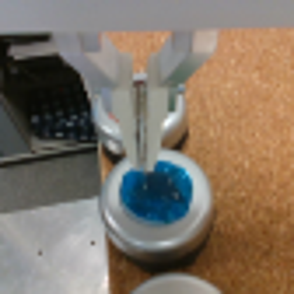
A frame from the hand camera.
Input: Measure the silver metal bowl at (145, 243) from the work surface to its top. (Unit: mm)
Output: 40mm.
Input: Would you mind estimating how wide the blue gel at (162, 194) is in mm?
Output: 40mm.
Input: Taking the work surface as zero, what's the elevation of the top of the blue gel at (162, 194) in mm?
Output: 42mm.
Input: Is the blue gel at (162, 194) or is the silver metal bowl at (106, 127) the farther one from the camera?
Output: The silver metal bowl.
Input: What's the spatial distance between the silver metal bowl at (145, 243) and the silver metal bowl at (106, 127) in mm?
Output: 87mm.
